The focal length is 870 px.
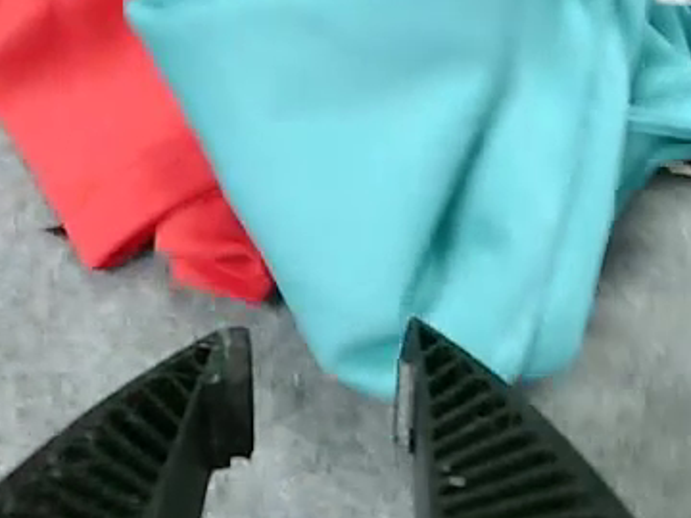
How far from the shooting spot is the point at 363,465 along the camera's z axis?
0.246 m

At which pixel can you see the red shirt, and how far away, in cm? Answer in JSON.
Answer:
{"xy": [60, 10], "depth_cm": 24.1}

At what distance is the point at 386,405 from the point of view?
9.76 inches

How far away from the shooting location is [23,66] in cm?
24.4

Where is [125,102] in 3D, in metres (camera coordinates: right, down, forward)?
(-0.063, -0.045, 0.246)

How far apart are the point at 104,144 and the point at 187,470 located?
155 mm

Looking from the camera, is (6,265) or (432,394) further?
(6,265)

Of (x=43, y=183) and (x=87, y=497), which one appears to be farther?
(x=43, y=183)

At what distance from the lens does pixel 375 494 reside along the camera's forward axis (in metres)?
0.245

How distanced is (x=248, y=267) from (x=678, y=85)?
12.5 cm

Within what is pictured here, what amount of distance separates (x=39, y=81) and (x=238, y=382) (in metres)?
0.160

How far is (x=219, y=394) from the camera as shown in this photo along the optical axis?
0.393 feet

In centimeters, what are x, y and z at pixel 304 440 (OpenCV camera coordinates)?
(-1.2, 5.0, 24.6)

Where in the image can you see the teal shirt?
(440, 50)

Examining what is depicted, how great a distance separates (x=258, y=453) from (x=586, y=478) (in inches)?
6.17

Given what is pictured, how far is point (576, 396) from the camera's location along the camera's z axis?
0.829 ft

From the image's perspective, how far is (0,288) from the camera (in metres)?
0.244

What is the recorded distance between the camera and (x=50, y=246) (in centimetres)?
24.7
